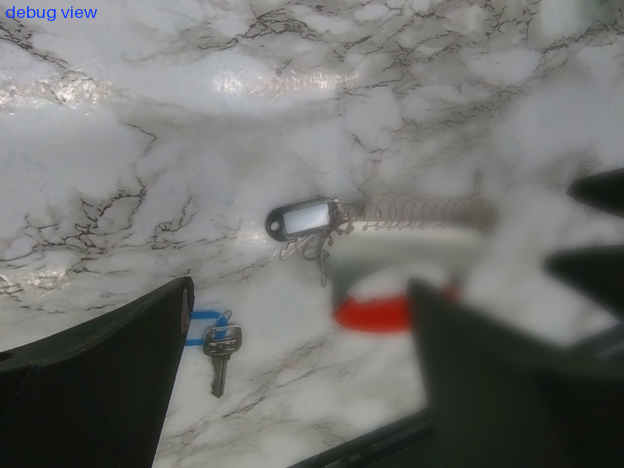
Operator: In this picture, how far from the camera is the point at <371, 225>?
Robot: around 268 millimetres
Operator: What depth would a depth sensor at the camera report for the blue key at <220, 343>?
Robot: around 238 millimetres
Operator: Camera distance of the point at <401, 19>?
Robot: around 237 millimetres
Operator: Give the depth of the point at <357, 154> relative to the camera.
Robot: around 249 millimetres
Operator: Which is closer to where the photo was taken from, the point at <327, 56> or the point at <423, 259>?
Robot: the point at <327, 56>
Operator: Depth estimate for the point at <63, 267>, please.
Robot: around 192 millimetres
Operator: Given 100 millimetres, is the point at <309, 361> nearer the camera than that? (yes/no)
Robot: no
